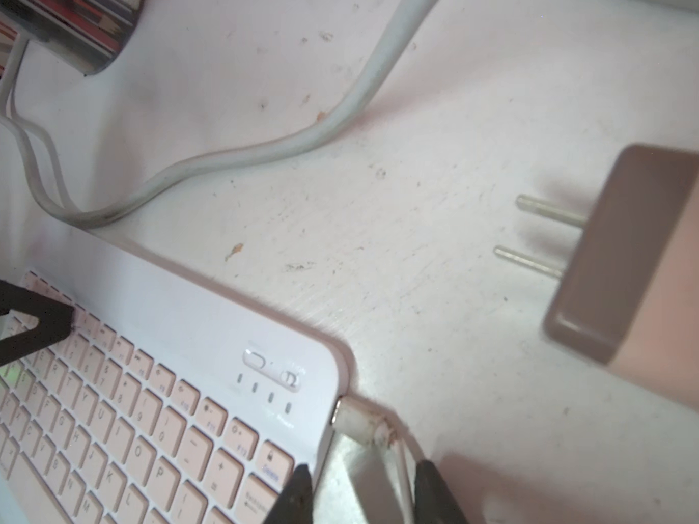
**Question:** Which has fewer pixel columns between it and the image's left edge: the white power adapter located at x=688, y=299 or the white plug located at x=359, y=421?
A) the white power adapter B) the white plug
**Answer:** B

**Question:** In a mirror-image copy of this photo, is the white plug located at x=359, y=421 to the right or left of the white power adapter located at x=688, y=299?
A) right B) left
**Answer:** A

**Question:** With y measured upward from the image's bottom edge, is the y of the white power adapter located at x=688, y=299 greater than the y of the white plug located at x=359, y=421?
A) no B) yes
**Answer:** B

